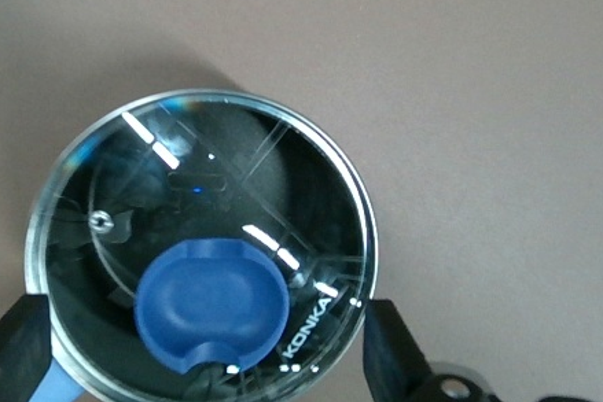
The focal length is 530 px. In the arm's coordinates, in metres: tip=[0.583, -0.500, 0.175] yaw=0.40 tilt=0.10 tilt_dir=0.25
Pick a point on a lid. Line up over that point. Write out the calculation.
Lid: at (202, 255)
Where the gripper would land: (203, 270)
Offset right in the image ≈ -0.001 m
Offset up in the image ≈ 0.007 m
Image right, in the arm's axes = (cos(yaw), sin(yaw)) = (cos(0.40), sin(0.40)) = (0.921, 0.389)
Image up, in the arm's axes = (-sin(yaw), cos(yaw)) = (-0.389, 0.921)
Move = offset right × image right + offset up × image up = -0.001 × (0.921, 0.389) + 0.007 × (-0.389, 0.921) = (-0.004, 0.006) m
Target = tip + move = (0.583, -0.500) + (-0.004, 0.006) = (0.579, -0.494) m
Length of the move = √((-0.004)² + 0.006²) = 0.007 m
Lined up already (within 0.02 m)? 0.007 < 0.02, so yes
